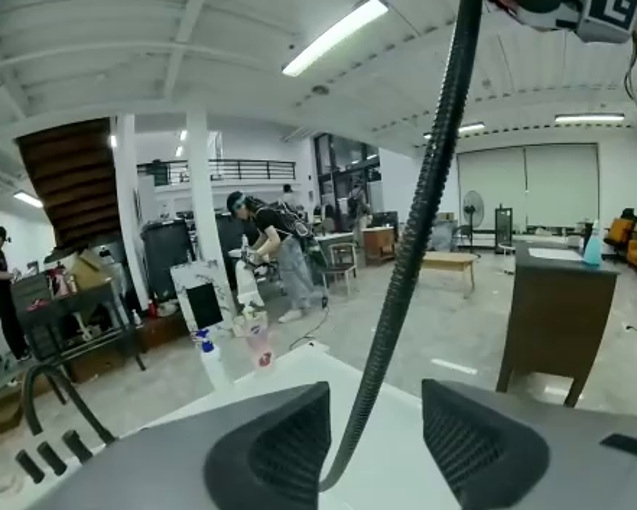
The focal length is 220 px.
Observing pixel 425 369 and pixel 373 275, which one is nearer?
pixel 425 369

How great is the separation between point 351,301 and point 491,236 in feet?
14.531

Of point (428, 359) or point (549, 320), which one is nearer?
point (549, 320)

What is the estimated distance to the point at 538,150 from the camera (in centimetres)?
317.2

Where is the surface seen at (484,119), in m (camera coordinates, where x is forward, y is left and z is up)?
(3.133, -3.021, 2.799)

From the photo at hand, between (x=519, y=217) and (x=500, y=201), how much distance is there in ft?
2.000

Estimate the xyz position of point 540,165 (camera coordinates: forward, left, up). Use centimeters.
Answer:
(319.8, -482.7, 227.7)

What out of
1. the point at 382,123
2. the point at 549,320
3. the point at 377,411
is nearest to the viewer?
the point at 377,411

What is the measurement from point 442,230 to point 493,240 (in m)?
1.438

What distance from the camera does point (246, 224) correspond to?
10.055 feet

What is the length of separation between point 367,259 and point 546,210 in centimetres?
444.7

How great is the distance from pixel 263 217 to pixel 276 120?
187.0 cm

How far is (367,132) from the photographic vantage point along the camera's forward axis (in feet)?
13.480

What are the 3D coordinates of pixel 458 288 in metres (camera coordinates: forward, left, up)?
(2.345, -1.755, -0.398)

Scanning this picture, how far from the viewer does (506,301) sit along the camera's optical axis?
1.745 meters

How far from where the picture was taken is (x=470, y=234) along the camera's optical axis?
12.761 ft

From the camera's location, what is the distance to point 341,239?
3.460 meters

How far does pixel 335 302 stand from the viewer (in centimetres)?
263.3

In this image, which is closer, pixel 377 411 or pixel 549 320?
pixel 377 411

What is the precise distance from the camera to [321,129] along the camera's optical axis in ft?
11.336

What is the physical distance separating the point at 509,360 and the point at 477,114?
12.795 ft

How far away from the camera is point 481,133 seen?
393.1 centimetres

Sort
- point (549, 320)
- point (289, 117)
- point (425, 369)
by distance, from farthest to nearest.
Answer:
1. point (289, 117)
2. point (425, 369)
3. point (549, 320)
